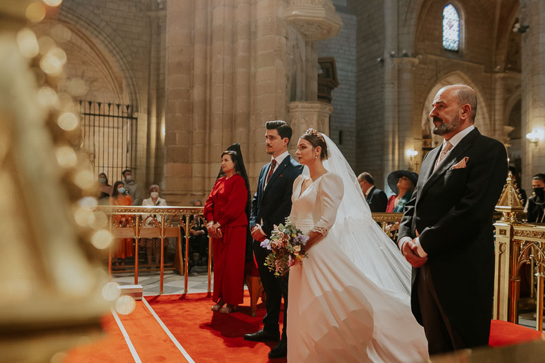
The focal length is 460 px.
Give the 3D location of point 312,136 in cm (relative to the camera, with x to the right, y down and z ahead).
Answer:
(29, -33, 338)

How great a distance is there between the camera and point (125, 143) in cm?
1736

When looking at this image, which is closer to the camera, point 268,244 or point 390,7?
point 268,244

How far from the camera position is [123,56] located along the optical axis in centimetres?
1695

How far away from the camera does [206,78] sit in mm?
8065

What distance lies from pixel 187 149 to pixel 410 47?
45.1 feet

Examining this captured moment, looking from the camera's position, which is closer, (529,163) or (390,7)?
(529,163)

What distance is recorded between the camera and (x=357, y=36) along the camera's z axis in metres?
21.6

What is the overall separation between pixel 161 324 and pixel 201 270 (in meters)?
3.76

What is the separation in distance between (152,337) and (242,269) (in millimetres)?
1222

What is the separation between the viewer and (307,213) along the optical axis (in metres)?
3.37

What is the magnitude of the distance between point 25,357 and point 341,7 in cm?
2316

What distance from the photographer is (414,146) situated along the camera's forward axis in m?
18.7

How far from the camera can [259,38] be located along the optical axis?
7.58 meters

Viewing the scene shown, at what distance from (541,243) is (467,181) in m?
2.01

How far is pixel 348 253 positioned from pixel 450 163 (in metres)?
1.34

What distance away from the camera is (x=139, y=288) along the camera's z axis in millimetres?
5439

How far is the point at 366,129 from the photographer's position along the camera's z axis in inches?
809

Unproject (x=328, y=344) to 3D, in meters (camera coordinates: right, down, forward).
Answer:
(0.38, 1.10, 3.08)

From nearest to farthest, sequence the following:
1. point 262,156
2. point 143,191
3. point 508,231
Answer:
point 508,231 < point 262,156 < point 143,191

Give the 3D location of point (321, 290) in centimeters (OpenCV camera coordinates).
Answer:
(34, 75, 317)

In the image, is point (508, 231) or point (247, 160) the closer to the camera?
point (508, 231)

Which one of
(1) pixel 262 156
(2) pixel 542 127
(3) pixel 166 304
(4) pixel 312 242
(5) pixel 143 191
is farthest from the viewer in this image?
(5) pixel 143 191
